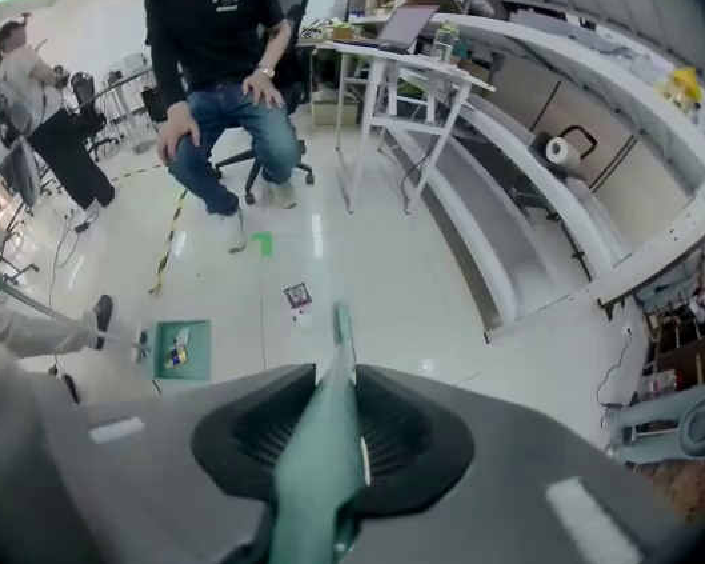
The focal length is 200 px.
Where in the image can you see the dustpan?
Answer:
<196, 362>
Give the pixel coordinates of a packet.
Answer:
<295, 295>
What's the depth of the spot at <408, 91> in this frame? (in centimeters)
Answer:
125.6 cm
